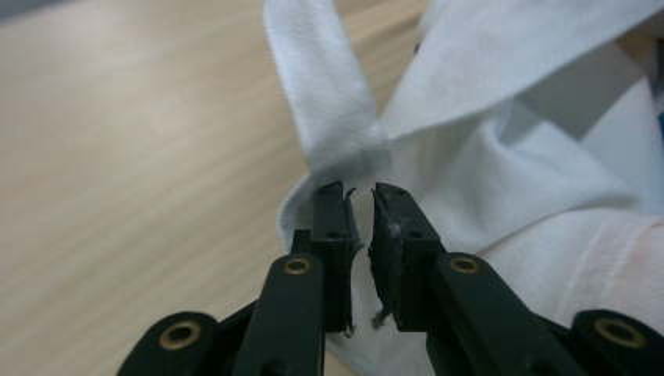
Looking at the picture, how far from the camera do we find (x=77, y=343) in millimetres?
147

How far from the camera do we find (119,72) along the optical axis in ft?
0.84

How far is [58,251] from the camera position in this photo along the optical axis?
0.17 m

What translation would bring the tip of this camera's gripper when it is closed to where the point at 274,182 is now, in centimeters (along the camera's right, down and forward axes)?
(-4.0, -1.1, 6.9)

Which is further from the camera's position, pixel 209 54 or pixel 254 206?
pixel 209 54

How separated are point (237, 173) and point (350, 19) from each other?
6.22 inches

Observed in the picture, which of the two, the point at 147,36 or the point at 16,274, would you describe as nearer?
the point at 16,274

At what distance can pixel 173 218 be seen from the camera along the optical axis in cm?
17.7

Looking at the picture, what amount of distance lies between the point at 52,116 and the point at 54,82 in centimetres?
4.3

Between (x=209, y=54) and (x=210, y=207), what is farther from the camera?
(x=209, y=54)

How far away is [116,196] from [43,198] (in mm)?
47

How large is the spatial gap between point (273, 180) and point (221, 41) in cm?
14.5

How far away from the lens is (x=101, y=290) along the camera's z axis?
0.523 feet

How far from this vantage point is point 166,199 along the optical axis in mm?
185

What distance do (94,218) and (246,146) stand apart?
0.296 ft

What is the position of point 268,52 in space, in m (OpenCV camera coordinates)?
(-0.046, -0.099, 0.247)

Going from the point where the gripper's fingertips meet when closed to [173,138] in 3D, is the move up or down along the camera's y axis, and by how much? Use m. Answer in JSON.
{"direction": "up", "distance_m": 0.038}

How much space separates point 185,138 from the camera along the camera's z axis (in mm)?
208

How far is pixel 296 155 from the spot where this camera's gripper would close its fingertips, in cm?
8.7

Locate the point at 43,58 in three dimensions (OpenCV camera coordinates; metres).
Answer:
(-0.241, -0.108, 0.281)

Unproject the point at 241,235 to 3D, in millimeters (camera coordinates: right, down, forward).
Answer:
(-44, 23, 168)

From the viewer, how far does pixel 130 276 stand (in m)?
0.16

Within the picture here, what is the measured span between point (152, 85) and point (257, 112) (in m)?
0.09

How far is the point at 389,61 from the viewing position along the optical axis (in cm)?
25.4
